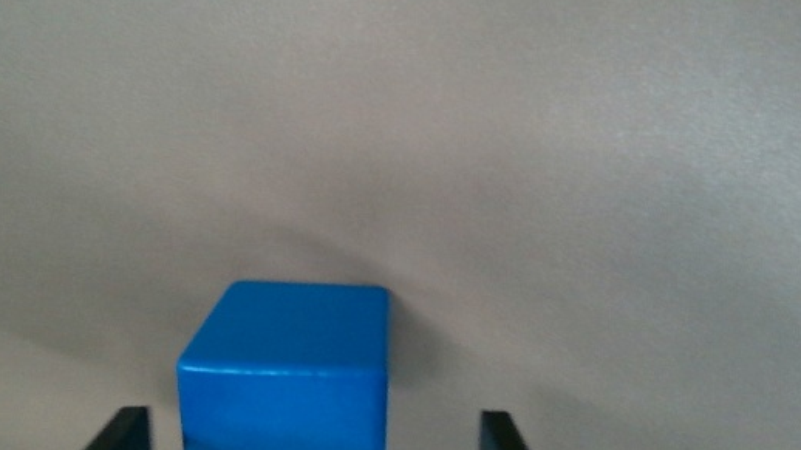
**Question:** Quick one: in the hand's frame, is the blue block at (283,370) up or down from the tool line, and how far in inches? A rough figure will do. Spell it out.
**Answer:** Up one inch

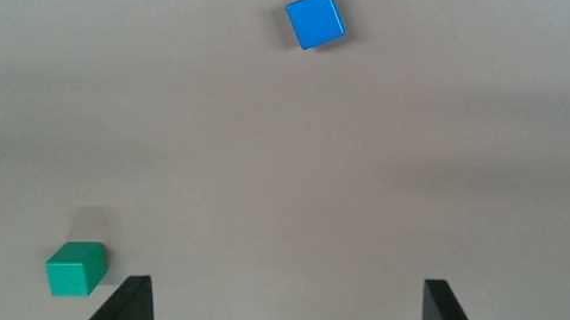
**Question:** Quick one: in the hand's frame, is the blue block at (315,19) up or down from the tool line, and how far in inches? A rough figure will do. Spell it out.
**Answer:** Up five inches

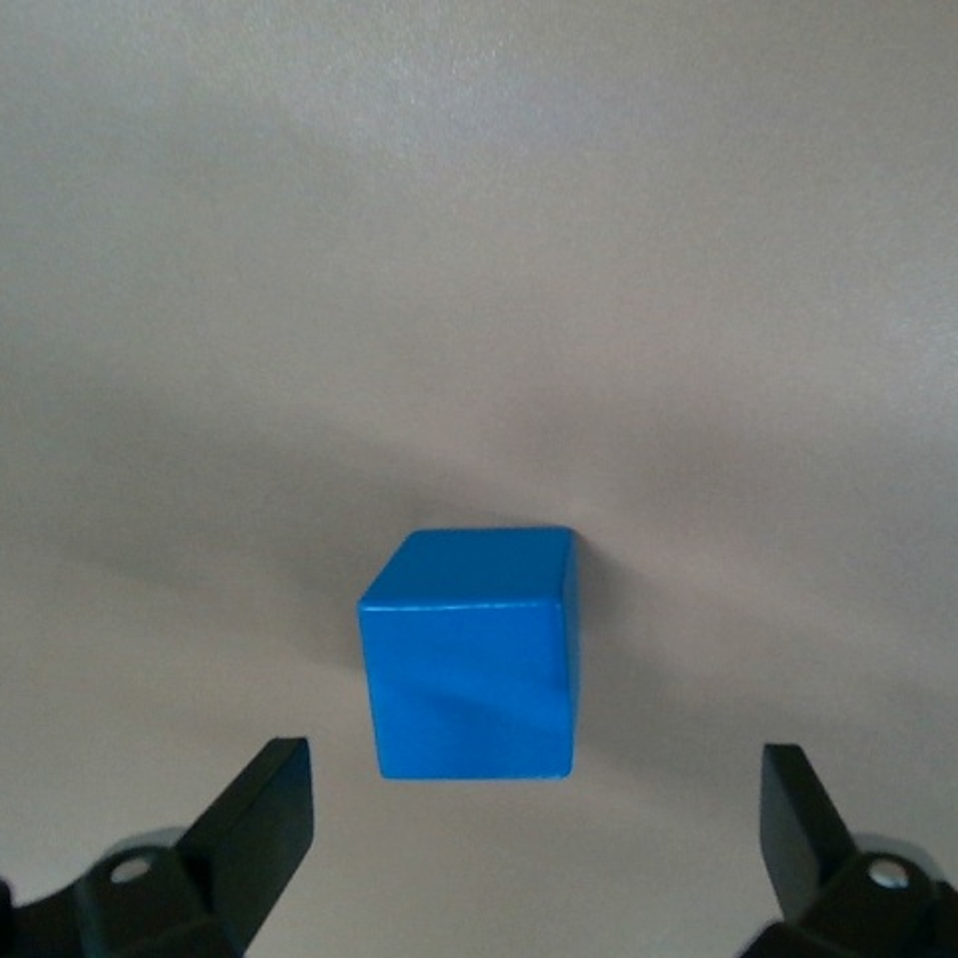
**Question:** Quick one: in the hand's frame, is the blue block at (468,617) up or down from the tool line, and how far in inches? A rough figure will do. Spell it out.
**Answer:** Up one inch

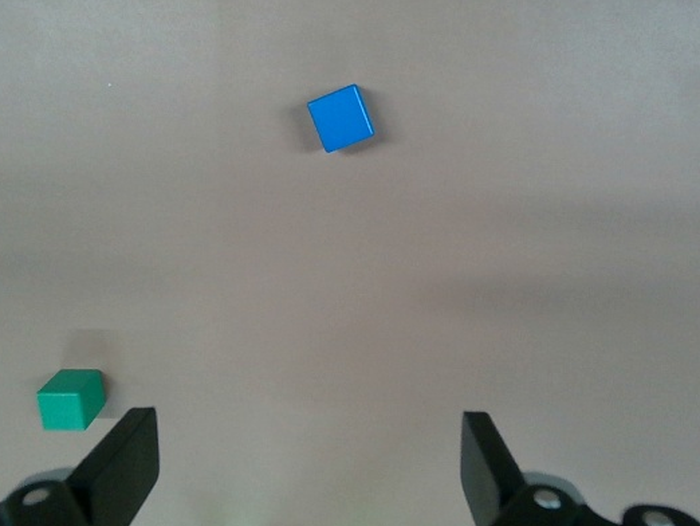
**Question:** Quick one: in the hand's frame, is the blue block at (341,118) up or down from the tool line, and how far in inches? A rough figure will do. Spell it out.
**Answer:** Up five inches

